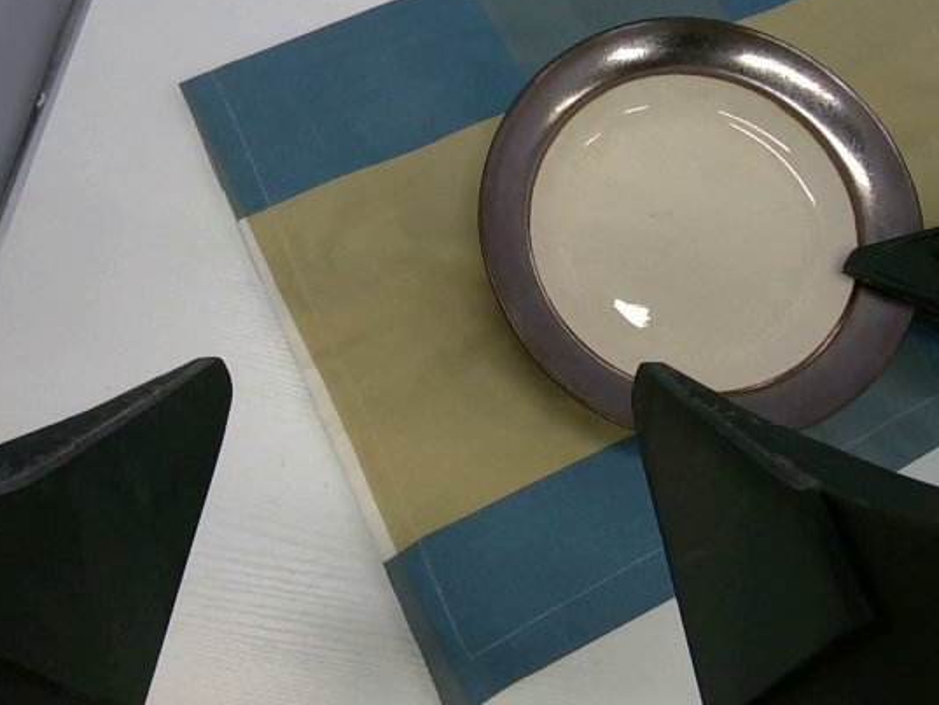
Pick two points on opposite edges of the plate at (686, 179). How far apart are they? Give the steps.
Real size ≈ 23.0 cm
Edge pixels: (479, 220), (920, 224)
Size in pixels = √((920 - 479)² + (224 - 220)²) = 441 px
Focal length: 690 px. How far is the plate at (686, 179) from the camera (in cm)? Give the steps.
Distance = focal length × real size / size in pixels = 690 × 23.0 / 441 = 36.0 cm
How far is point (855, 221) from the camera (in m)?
0.365
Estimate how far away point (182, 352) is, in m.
0.359
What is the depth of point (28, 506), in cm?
7.9
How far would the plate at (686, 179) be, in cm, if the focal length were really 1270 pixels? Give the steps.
Distance = focal length × real size / size in pixels = 1270 × 23.0 / 441 = 66.2 cm
